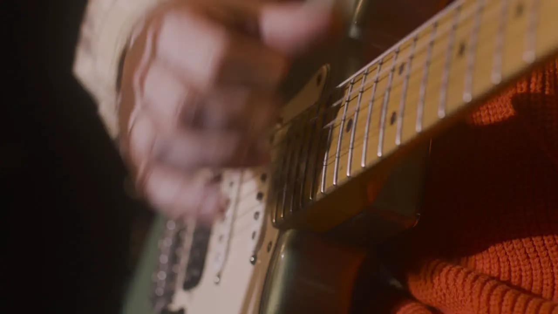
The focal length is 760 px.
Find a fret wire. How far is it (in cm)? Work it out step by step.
Location: (448, 65)
Opposite edges: (439, 117), (459, 5)
Apparent size = sqrt((459 - 439)^2 + (117 - 5)^2) = 114 px
Real size: about 4.9 cm
Depth = focal length * real size / apparent size = 760 * 4.9 / 114 = 32.7 cm
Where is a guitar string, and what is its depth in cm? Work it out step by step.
Location: (318, 167)
Opposite edges: (238, 216), (462, 72)
Apparent size = sqrt((462 - 238)^2 + (216 - 72)^2) = 266 px
Real size: about 15.0 cm
Depth = focal length * real size / apparent size = 760 * 15.0 / 266 = 42.9 cm
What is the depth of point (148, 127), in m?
0.452
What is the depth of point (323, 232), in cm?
43.9
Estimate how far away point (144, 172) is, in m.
0.475
